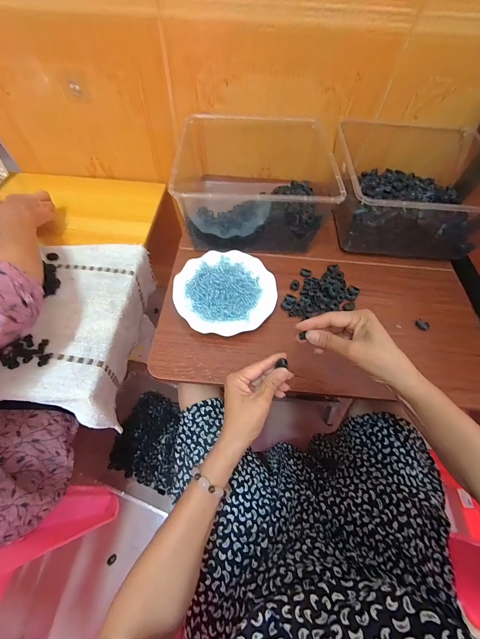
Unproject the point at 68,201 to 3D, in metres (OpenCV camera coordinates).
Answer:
(-0.516, -0.354, 0.776)

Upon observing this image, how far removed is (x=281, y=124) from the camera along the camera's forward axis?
592mm

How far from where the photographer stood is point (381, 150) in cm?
65.0

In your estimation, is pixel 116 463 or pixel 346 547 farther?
pixel 116 463

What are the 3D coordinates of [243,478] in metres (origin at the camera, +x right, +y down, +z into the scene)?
(0.004, 0.274, 0.459)

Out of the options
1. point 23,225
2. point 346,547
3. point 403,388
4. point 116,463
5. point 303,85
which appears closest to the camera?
point 403,388

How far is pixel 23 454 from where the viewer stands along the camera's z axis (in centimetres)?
45.9

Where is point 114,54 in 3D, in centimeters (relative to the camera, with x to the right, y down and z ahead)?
(-24.7, -52.1, 50.7)

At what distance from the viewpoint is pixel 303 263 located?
0.554m

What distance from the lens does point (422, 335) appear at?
48.1 cm

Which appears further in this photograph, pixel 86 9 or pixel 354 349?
pixel 86 9

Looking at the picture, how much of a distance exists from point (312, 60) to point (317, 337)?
552mm

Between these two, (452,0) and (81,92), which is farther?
(81,92)

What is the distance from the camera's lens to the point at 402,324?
491mm

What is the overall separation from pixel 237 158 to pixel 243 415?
627 mm

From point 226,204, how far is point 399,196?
364 mm

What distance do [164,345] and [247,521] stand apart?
1.019 ft

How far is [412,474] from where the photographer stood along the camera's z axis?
0.466 metres

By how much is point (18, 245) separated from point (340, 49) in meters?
0.675

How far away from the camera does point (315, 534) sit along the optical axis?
0.431m

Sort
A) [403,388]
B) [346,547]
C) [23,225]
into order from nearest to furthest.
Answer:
[403,388] → [346,547] → [23,225]

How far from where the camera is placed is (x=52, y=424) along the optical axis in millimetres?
514

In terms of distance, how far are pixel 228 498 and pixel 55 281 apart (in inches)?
20.29
